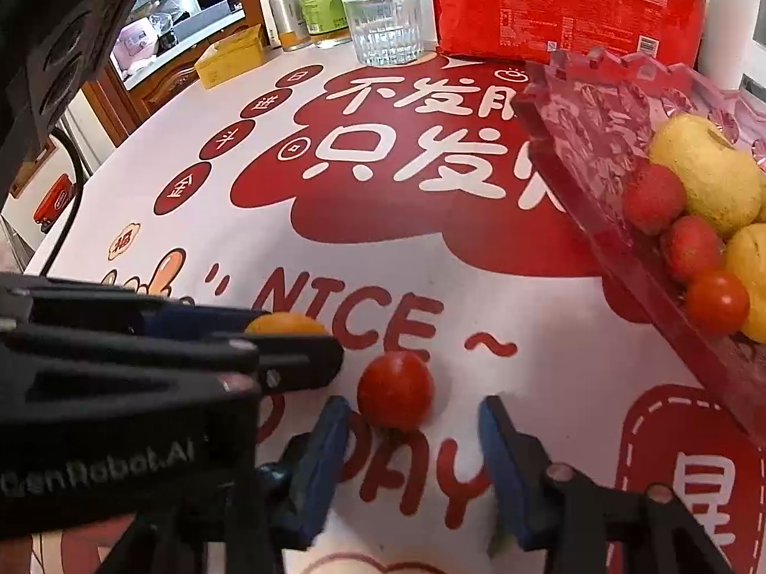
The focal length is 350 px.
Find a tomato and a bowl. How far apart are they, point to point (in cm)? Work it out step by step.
Tomato: pixel (394, 385), depth ≈ 11.2 cm
Bowl: pixel (590, 114), depth ≈ 15.1 cm
Difference in the image plane ≈ 16.5 cm
Depth difference = 15.1 - 11.2 = 3.9 cm
Total distance = √(difference in the image plane² + depth difference²) = √(16.5² + 3.9²) = 17.0 cm
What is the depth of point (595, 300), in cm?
14.4
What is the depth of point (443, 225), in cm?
17.4
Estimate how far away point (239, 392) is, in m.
0.065
